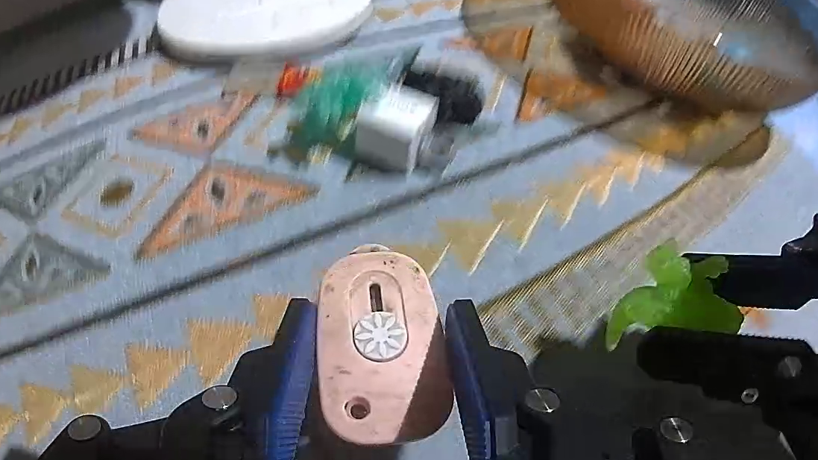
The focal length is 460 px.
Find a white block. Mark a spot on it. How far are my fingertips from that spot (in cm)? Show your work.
Where the fingertips would meet: at (375, 313), depth ~ 13.1 cm
White block: at (392, 122), depth ~ 19.6 cm
Ahead = object depth - fingertip depth = 19.6 - 13.1 = 6.5 cm
Right of the fingertips ~ 0.7 cm
Down from the fingertips ~ -6.6 cm
Distance = sqrt(ahead**2 + right**2 + down**2) = sqrt(6.5**2 + 0.7**2 + (-6.6)**2) = 9.3 cm
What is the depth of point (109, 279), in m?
0.167
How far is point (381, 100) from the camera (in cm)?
20.0
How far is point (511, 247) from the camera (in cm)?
18.6
